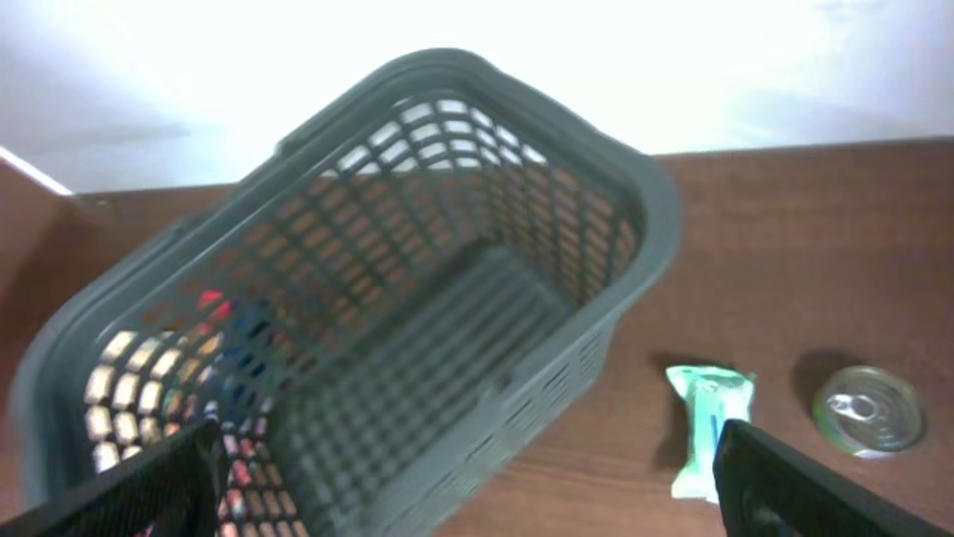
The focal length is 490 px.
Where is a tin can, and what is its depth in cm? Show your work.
Location: (869, 413)
Edges: (869, 366), (869, 457)
Span in pixels = 457 - 366 = 91 px
Real span ≈ 7.9 cm
Depth = focal length × real span / span in pixels = 490 × 7.9 / 91 = 42.5 cm
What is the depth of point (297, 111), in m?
0.67
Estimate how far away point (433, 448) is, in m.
0.25
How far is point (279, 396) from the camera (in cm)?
57.2
